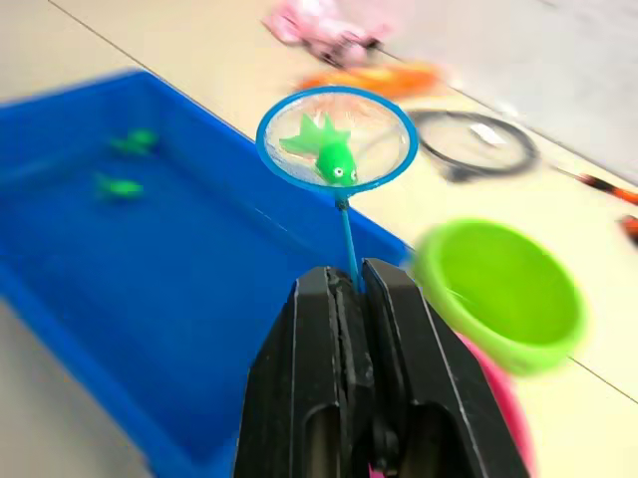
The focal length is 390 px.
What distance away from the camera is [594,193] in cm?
50.9

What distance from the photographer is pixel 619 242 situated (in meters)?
0.449

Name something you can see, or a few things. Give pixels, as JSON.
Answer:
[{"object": "net", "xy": [335, 138]}]

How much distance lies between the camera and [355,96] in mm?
198

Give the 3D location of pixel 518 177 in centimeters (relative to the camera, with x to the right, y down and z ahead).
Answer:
(25.8, -7.8, 50.2)

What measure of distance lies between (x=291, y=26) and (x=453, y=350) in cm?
69.5

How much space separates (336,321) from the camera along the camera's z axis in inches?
2.73

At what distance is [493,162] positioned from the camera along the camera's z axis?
51.5 cm

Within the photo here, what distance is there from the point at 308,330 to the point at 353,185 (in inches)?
4.48

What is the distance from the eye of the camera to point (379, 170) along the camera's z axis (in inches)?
6.84

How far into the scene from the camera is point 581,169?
54.0 cm

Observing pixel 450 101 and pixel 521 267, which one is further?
pixel 450 101

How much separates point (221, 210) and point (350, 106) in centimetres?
18.1

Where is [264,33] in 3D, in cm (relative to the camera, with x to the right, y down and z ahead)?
(-9.1, -34.3, 65.2)

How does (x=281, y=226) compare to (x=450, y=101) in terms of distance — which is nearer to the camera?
(x=281, y=226)

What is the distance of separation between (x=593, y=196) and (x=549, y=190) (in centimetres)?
6.5

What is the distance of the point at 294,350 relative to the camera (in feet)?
0.204

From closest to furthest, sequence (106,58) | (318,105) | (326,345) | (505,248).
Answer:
1. (326,345)
2. (318,105)
3. (505,248)
4. (106,58)
